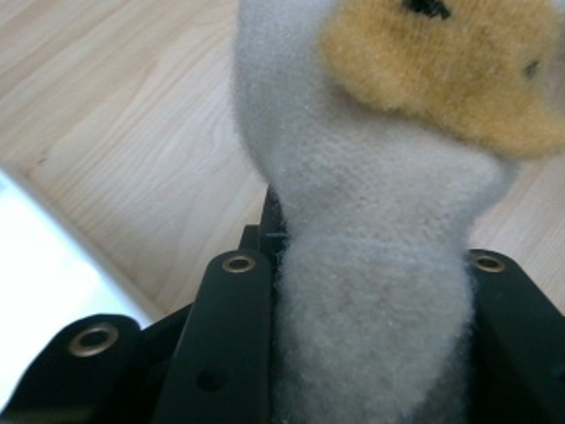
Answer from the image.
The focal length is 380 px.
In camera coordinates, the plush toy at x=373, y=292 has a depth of 6.5 centimeters.
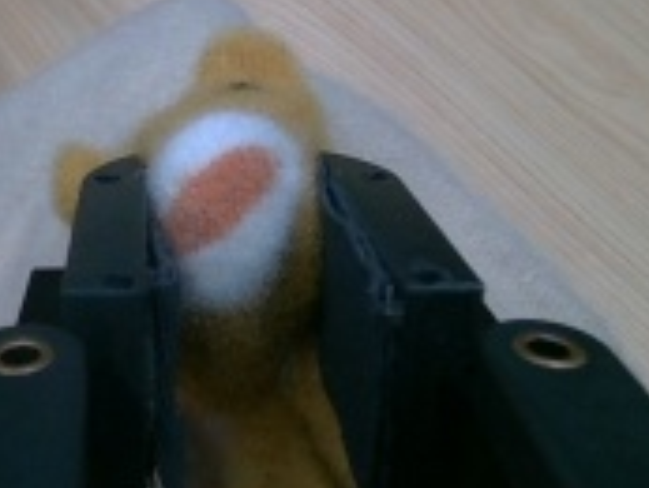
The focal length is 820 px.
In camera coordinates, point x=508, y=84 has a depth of 31.9 centimeters.
